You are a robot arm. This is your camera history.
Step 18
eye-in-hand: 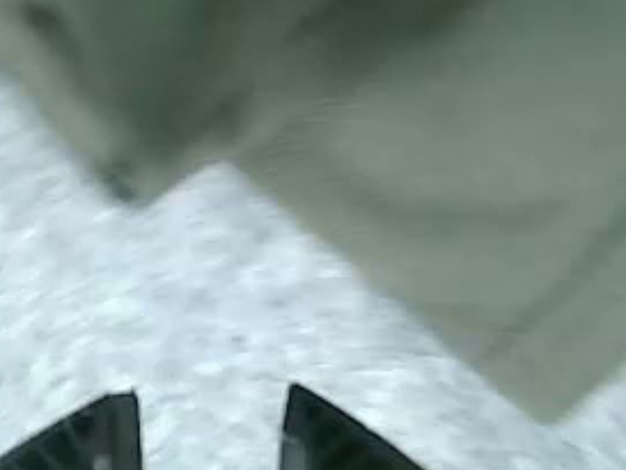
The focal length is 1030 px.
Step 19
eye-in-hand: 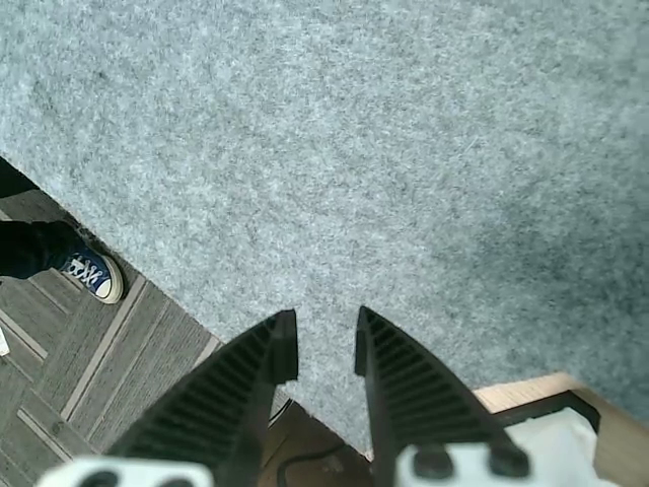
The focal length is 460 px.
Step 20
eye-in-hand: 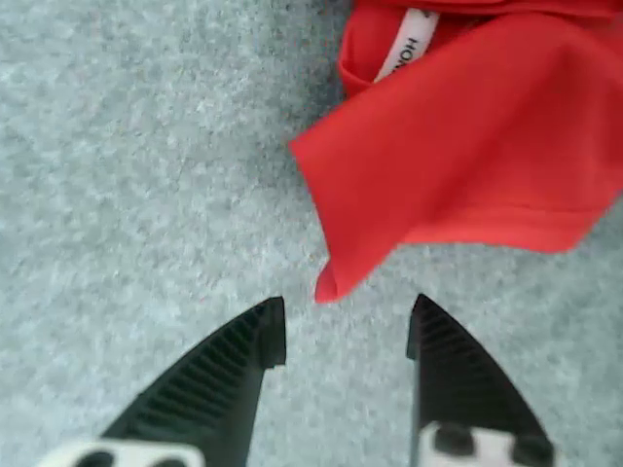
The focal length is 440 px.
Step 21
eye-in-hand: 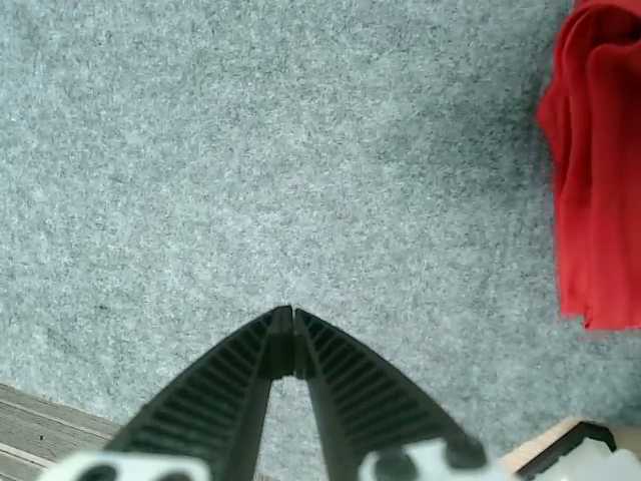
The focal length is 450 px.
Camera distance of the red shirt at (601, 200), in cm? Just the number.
19.0
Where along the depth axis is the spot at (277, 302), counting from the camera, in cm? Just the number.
25.8
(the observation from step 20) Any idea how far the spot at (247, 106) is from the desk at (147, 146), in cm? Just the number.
3.8
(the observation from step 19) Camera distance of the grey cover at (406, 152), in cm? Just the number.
20.6
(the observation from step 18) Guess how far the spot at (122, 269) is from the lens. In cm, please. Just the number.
19.9
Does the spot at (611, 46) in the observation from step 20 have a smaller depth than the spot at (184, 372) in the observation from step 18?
Yes
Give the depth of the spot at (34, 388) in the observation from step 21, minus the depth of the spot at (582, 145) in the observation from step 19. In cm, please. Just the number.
12.6
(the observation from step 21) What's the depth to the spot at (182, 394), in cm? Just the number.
9.0
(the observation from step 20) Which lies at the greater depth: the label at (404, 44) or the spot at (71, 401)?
spot at (71, 401)
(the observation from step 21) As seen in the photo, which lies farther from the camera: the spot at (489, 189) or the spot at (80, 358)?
spot at (80, 358)
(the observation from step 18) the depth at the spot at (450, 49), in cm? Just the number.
18.0
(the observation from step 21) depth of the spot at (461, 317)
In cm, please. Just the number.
23.5
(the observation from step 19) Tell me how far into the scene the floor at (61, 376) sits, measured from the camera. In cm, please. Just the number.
123.0
